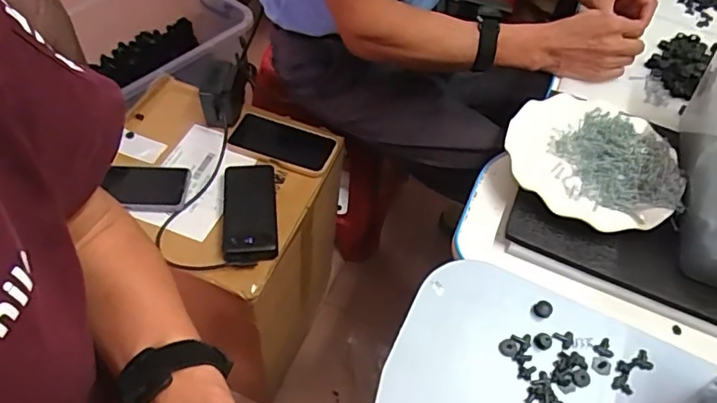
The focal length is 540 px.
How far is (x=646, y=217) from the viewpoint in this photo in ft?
1.747

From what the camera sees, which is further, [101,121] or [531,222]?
[531,222]

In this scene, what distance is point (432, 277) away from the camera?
43.1cm

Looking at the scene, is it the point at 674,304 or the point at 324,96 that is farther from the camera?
the point at 324,96

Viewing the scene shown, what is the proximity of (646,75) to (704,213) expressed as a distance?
0.920 feet

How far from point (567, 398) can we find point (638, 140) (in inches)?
12.94

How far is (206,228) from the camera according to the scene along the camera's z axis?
0.740 metres

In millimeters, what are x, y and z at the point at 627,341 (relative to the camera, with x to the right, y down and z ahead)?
(206, 107, 412)

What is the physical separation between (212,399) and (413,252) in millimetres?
1010

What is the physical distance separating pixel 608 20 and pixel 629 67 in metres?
0.076

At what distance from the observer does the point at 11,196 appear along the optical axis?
0.244 meters

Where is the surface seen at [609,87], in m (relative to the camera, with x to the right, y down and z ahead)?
(0.326, -0.148, 0.698)

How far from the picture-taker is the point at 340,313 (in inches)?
46.13

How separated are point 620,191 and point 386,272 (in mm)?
746

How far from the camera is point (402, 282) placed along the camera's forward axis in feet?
4.022

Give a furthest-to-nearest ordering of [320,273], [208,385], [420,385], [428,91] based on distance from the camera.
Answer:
[320,273] → [428,91] → [420,385] → [208,385]

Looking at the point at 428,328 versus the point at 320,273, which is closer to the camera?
the point at 428,328

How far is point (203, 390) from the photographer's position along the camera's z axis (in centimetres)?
28.5

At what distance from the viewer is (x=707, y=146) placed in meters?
0.585

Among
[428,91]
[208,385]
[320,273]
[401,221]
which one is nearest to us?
[208,385]

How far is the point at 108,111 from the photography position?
31.4 cm

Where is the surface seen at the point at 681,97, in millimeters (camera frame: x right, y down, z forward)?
(414, -133, 690)

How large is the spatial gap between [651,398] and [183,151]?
68.1 cm
